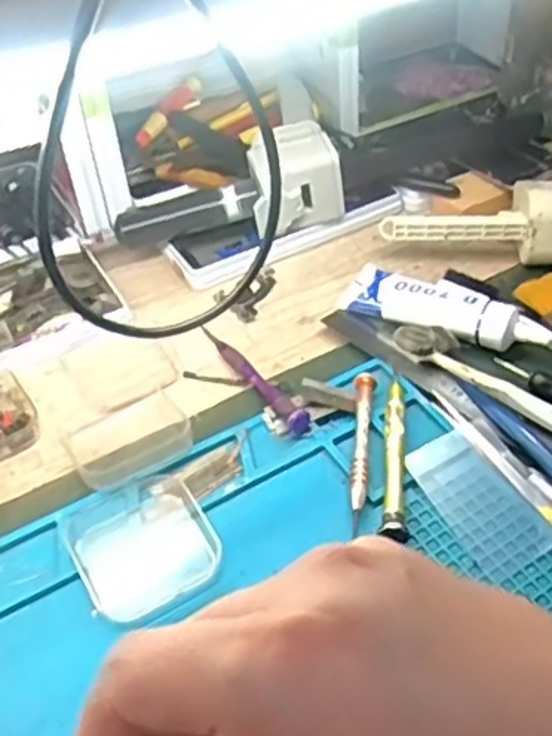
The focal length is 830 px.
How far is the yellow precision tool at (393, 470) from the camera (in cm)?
45.6
